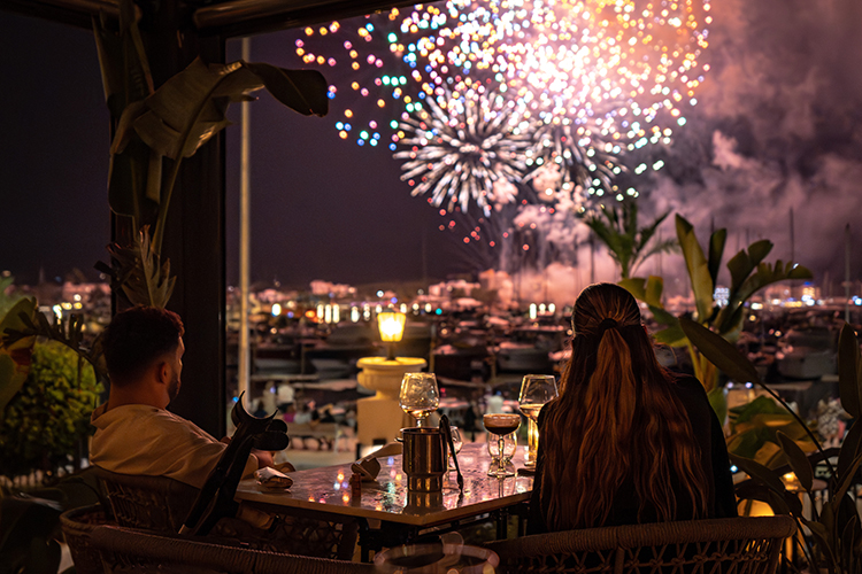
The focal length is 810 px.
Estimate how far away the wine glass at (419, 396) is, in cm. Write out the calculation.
Endpoints: (419, 372), (419, 427)
True size: about 16.5 cm
Apparent size = 427 - 372 = 55 px
Depth = focal length * true size / apparent size = 810 * 16.5 / 55 = 243.0 cm
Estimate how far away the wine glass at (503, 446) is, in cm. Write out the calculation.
Endpoints: (500, 413), (500, 477)
True size: about 17.5 cm
Apparent size = 477 - 413 = 64 px
Depth = focal length * true size / apparent size = 810 * 17.5 / 64 = 221.5 cm
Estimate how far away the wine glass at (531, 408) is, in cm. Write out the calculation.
Endpoints: (547, 374), (527, 468)
True size: about 28.3 cm
Apparent size = sqrt((547 - 527)^2 + (468 - 374)^2) = 96 px
Depth = focal length * true size / apparent size = 810 * 28.3 / 96 = 238.8 cm
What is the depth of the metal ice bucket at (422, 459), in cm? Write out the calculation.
Endpoints: (424, 426), (424, 492)
True size: about 15.8 cm
Apparent size = 492 - 426 = 66 px
Depth = focal length * true size / apparent size = 810 * 15.8 / 66 = 193.9 cm
